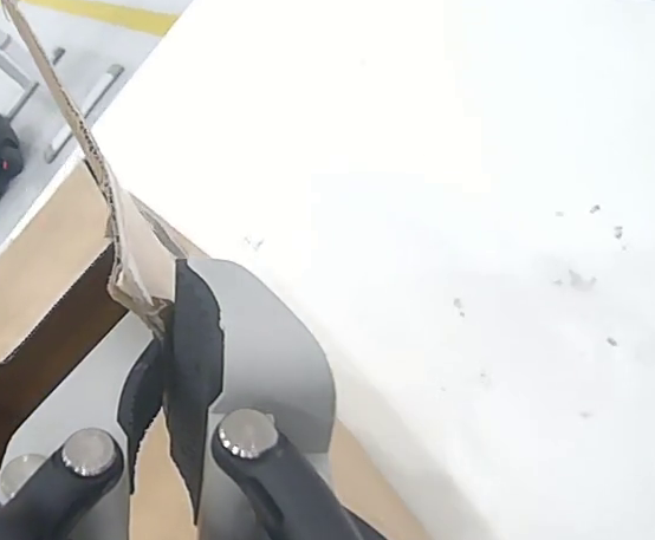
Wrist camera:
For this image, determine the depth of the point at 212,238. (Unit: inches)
Depth: 20.2 inches.
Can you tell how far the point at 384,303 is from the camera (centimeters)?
The point at 384,303 sits about 39.4 centimeters away.
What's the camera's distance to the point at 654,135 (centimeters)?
The depth is 36.9 centimeters.
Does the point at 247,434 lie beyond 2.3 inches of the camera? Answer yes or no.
yes
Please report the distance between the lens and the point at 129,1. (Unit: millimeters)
It's 2437 millimeters away.
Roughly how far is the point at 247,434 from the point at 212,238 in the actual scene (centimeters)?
My estimate is 44.1 centimeters.
